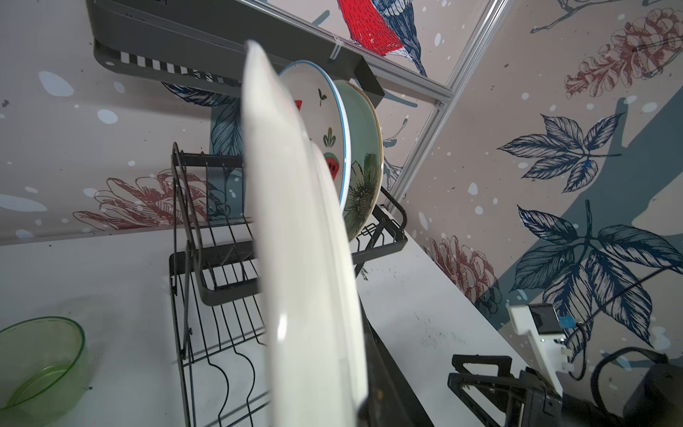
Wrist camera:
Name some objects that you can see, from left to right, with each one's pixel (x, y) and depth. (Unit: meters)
1. gray wall shelf: [200, 44]; 0.264 m
2. green floral plate: [367, 157]; 0.268 m

